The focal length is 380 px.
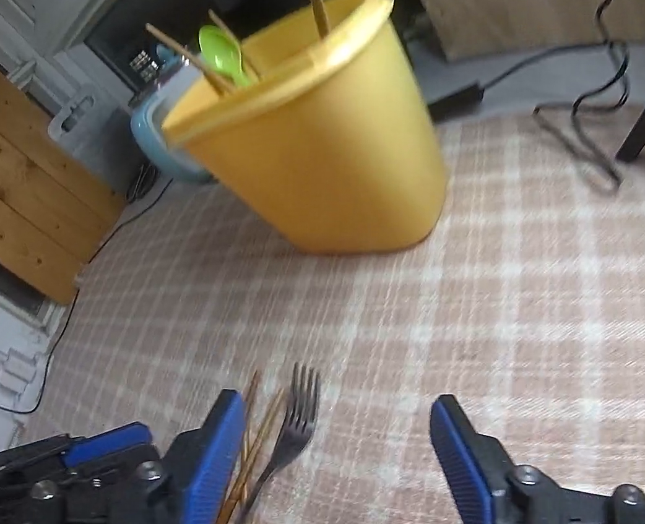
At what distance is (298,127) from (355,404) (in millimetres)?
146

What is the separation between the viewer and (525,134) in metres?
0.244

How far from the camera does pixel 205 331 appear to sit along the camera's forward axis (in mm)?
304

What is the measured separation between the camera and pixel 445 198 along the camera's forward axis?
246 mm

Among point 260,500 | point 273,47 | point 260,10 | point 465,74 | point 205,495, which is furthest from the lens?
point 260,10

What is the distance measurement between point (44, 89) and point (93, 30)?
0.153m

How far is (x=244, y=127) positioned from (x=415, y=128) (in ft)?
0.304

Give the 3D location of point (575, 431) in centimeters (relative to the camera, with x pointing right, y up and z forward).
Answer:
(11.2, -7.3, 12.9)

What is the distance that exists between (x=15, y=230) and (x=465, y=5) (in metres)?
0.716

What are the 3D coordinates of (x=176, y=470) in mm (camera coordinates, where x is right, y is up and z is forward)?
(-35, -48, 75)

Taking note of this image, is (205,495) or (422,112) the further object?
(422,112)

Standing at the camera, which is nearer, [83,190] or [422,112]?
[422,112]

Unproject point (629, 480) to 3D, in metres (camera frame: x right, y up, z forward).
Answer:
(0.131, -0.089, 0.101)

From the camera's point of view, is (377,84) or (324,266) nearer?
(377,84)

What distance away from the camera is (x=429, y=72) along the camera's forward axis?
36.6 centimetres

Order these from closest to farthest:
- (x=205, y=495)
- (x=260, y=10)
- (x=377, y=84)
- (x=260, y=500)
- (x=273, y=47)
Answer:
(x=205, y=495) < (x=377, y=84) < (x=260, y=500) < (x=273, y=47) < (x=260, y=10)

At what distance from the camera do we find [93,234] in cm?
61.7

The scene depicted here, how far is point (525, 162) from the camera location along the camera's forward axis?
230mm

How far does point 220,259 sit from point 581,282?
29.9 cm

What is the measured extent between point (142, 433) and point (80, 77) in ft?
2.385

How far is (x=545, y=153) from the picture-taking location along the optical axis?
0.225 metres

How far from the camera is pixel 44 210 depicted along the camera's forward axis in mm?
538

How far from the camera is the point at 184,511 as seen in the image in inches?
2.50
